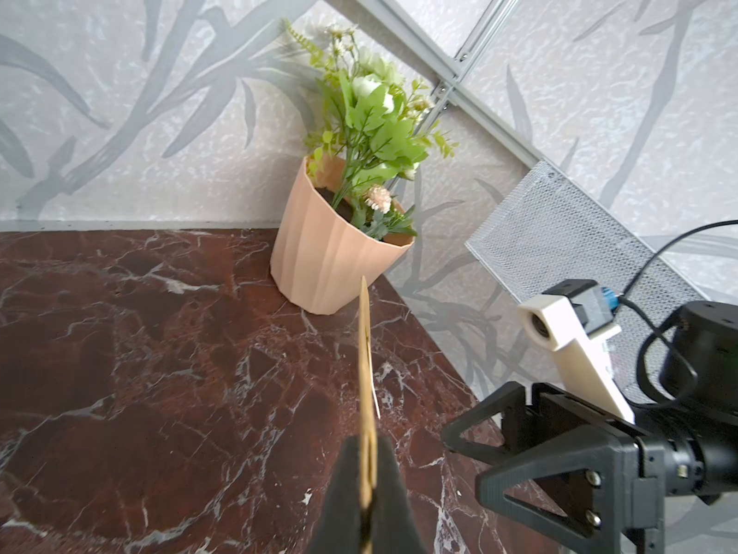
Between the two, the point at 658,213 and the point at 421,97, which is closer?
the point at 421,97

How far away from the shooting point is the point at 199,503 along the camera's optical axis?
0.937 ft

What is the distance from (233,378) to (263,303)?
127 millimetres

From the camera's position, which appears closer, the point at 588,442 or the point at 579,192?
the point at 588,442

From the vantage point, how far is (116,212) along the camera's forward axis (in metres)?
0.43

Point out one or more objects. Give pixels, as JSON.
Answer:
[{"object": "file bag", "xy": [365, 354]}]

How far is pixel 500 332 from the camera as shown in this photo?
2.191 feet

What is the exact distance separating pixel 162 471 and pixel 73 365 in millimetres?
129

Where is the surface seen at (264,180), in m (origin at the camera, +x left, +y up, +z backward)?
(0.191, 0.165, -0.564)

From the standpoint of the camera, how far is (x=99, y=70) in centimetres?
32.5

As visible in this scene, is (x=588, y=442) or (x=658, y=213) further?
(x=658, y=213)

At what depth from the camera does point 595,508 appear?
6.82 inches

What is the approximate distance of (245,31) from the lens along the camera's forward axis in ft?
1.25

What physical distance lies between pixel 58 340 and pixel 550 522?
17.01 inches

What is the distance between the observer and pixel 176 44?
351 mm

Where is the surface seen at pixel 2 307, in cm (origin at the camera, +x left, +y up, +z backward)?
(35.1, -2.7, -29.4)

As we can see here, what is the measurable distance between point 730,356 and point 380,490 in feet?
0.82

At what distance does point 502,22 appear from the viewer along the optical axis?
1.945 ft
